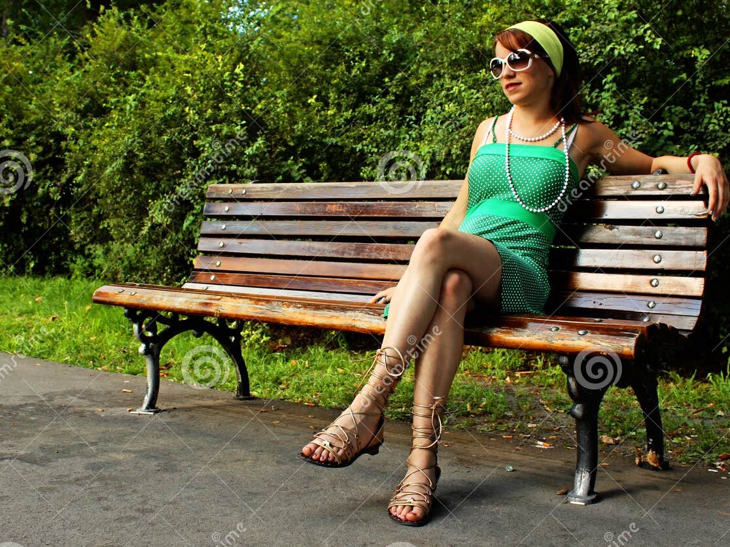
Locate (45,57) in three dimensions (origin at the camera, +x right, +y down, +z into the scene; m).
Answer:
(-4.31, -2.91, 12.51)

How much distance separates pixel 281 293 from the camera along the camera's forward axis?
15.4 ft

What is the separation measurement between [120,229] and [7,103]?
3.29 m

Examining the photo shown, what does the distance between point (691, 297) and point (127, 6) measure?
795 inches

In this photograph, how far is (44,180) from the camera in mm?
9490

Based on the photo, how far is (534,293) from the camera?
3.74 meters

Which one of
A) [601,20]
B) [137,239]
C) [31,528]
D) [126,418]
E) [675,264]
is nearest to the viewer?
[31,528]

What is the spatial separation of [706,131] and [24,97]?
748cm

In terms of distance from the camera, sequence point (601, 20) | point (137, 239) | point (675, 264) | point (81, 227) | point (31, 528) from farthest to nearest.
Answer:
point (81, 227), point (137, 239), point (601, 20), point (675, 264), point (31, 528)

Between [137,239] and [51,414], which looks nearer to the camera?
[51,414]

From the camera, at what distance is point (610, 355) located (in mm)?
3110

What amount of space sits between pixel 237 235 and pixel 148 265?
252cm

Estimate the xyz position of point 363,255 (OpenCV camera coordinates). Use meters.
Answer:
(-0.01, -0.09, 4.59)

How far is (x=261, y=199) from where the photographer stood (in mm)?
5116

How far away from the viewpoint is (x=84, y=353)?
6.37m

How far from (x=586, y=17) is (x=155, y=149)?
3.37m

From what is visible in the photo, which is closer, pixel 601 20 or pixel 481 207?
pixel 481 207

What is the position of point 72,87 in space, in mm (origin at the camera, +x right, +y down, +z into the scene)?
(-3073, -1960, 9760)

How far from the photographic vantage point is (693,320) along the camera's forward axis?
3.51 meters

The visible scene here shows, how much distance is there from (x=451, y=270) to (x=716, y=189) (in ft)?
3.51

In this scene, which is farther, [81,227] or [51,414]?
[81,227]

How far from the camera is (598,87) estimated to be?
5.77 metres

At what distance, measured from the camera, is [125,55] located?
401 inches
